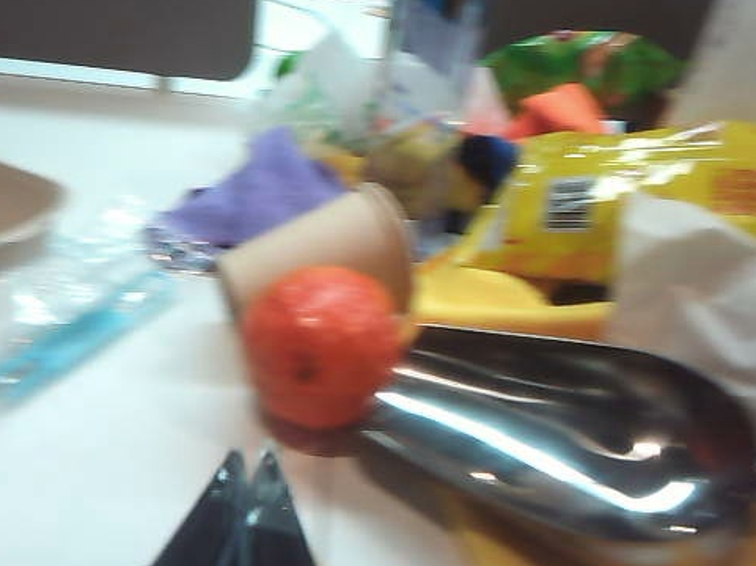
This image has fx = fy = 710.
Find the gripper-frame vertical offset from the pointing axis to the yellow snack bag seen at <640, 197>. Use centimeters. down by 10.8 cm
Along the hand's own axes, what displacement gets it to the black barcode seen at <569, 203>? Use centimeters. right by 14.9 cm; down by 12.5 cm; forward by 29.7 cm
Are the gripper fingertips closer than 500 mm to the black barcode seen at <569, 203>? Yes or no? yes
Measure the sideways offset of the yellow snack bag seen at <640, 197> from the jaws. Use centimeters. right by 17.8 cm
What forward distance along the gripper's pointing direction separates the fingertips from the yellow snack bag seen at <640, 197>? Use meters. ~0.275 m
